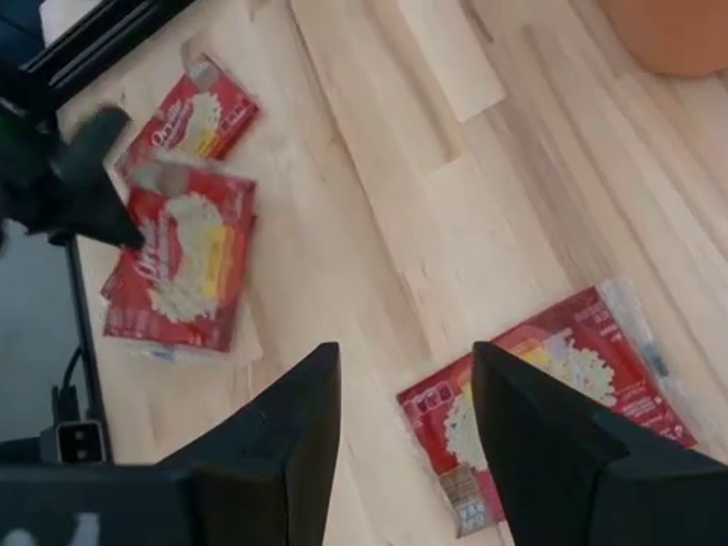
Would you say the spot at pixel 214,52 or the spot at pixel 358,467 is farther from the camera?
The spot at pixel 214,52
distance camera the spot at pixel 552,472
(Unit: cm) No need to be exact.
7 cm
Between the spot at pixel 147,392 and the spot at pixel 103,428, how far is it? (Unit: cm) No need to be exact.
7 cm
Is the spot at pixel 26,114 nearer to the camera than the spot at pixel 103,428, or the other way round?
The spot at pixel 103,428
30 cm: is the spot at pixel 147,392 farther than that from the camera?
Yes
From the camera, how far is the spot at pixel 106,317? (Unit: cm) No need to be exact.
47 cm
